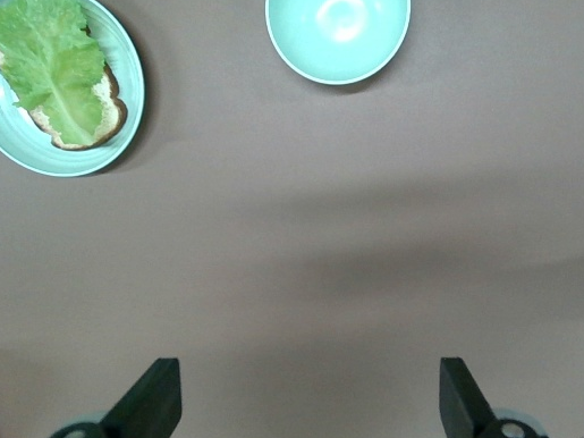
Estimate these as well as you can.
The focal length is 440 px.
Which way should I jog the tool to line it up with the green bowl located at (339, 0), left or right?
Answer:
In this image, the green bowl located at (339, 0) sits on the gripper's right.
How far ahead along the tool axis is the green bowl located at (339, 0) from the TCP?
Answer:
To be level with the green bowl located at (339, 0), the gripper must still advance 11.7 inches.
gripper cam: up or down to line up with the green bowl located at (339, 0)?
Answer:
Per the wrist feed, pointing the jaws at the green bowl located at (339, 0) needs a move up.
